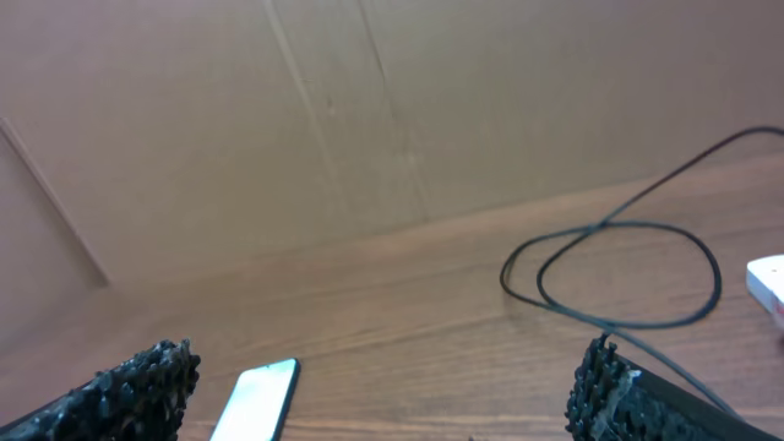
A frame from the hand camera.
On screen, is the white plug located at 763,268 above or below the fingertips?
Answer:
Above.
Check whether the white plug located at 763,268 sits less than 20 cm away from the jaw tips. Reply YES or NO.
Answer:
NO.
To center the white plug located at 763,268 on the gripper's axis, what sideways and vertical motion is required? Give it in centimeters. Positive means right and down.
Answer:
29.8, 9.6
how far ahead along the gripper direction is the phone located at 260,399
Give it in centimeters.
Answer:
22.0
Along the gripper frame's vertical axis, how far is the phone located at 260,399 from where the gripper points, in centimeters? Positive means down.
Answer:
26.7
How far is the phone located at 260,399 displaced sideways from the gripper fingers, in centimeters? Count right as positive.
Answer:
-13.3
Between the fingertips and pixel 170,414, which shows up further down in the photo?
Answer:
Pixel 170,414.
